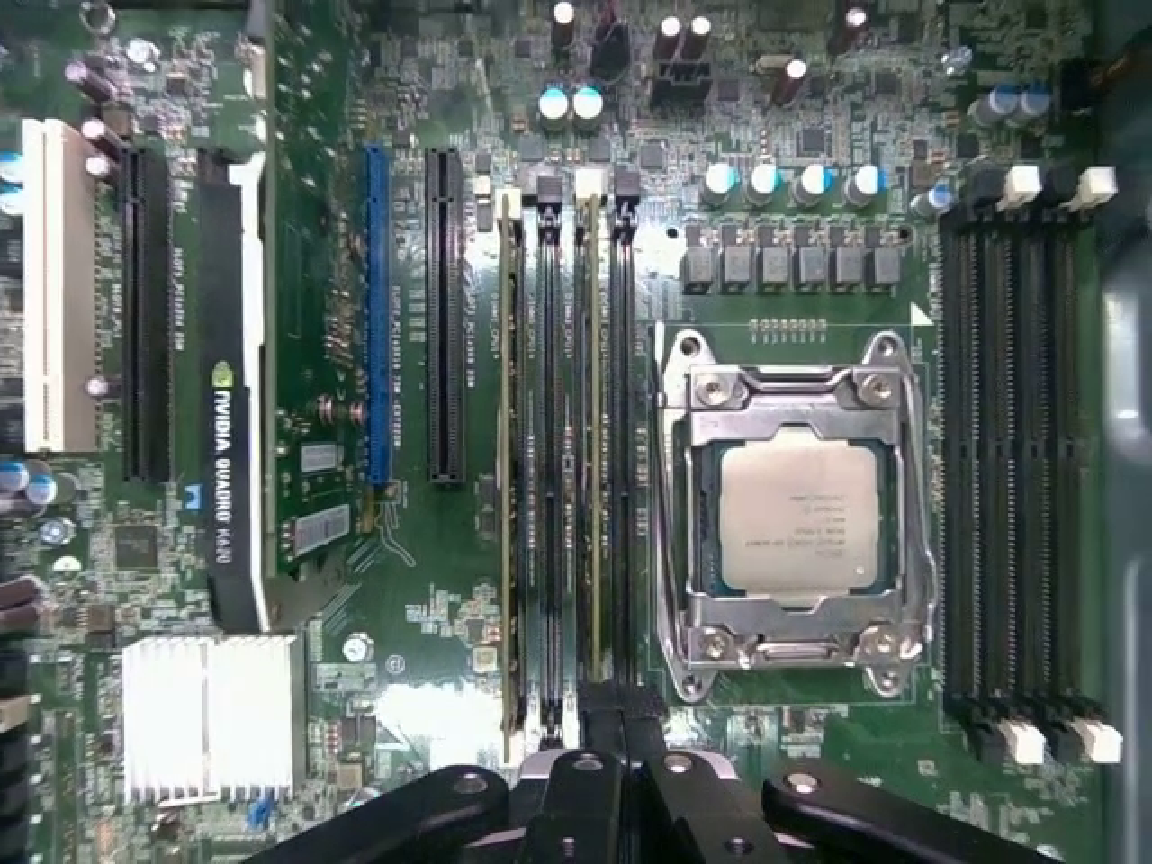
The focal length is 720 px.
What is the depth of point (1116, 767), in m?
0.198
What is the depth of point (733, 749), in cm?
20.0
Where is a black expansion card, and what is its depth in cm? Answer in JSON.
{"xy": [233, 359], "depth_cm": 12.8}
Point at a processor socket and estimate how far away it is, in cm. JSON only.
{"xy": [800, 515], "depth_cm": 19.3}
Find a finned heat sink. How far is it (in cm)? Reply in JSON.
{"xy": [207, 710], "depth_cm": 18.6}
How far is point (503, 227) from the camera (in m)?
0.178
